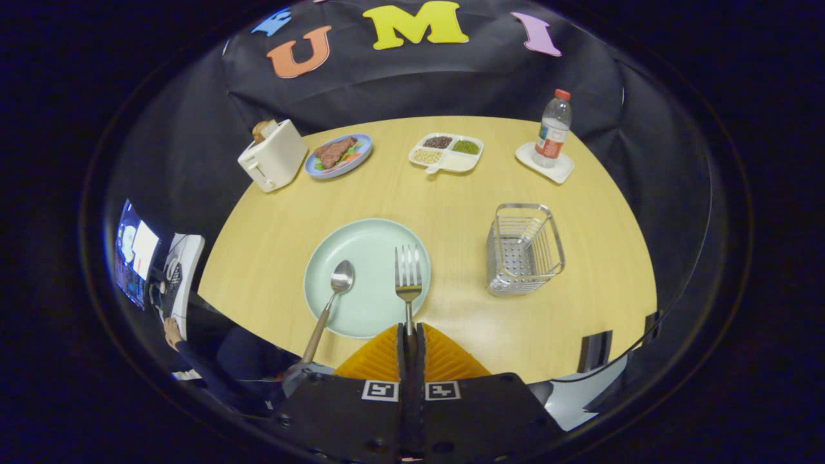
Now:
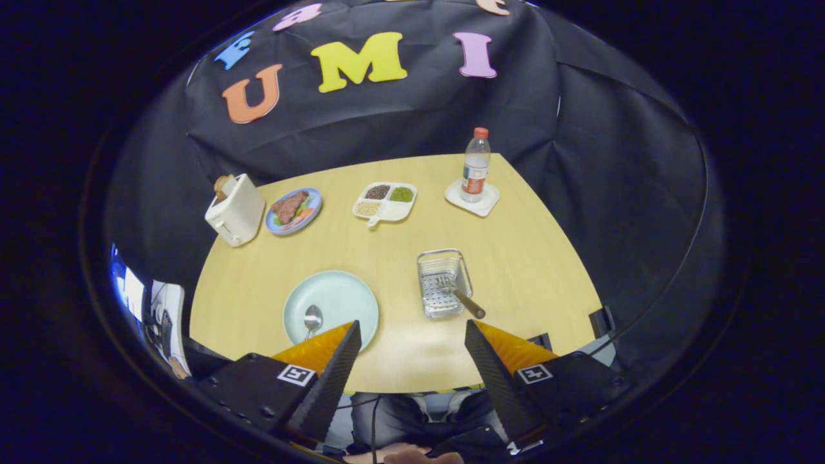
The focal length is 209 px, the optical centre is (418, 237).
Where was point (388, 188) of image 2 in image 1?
[450, 140]
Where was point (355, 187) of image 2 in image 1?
[411, 136]
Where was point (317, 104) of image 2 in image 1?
[371, 59]
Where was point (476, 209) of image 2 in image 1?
[551, 174]
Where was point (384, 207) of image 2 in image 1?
[446, 156]
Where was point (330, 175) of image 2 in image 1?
[385, 126]
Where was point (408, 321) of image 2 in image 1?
[465, 292]
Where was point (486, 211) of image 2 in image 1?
[562, 179]
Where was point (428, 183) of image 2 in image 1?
[495, 141]
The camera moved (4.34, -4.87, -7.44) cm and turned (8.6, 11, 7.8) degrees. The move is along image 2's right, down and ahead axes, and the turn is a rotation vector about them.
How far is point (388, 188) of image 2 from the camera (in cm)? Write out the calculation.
Same point in image 1: (450, 140)
Lens distortion: too large to triangulate
Depth ~ 58.8 cm
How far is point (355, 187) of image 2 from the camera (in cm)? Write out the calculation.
Same point in image 1: (411, 136)
Lens distortion: too large to triangulate
Depth ~ 63.2 cm
